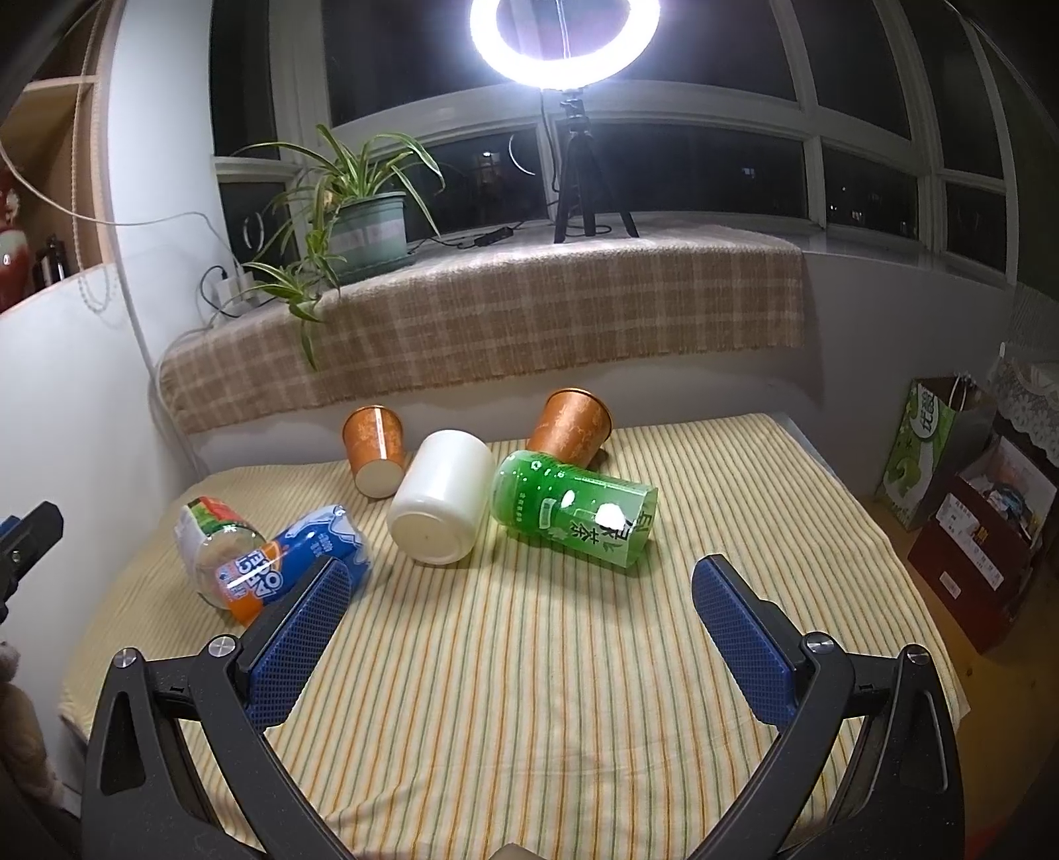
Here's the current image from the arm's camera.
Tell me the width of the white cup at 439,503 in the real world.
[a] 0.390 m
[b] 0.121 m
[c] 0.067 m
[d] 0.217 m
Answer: c
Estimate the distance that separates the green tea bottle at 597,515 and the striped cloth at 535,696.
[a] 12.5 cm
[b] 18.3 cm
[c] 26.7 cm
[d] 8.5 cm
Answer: a
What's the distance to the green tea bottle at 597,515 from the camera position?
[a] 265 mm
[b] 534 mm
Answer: a
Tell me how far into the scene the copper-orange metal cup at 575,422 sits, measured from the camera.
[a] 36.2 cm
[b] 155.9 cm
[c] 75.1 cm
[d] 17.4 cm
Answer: a
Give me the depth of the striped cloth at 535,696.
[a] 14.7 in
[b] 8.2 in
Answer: b
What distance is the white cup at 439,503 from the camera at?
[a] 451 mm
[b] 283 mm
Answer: b
